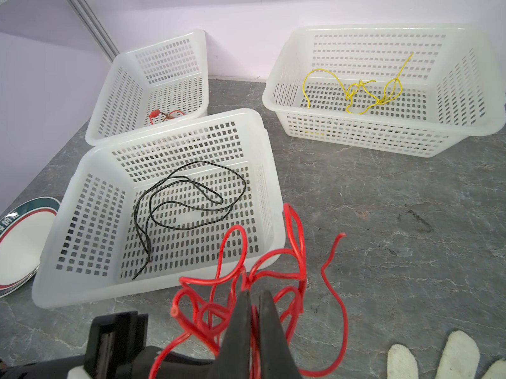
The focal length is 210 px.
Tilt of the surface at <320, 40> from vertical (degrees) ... 16
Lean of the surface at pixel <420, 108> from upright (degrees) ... 88
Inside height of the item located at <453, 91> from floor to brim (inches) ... 4.0
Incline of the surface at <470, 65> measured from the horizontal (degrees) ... 76
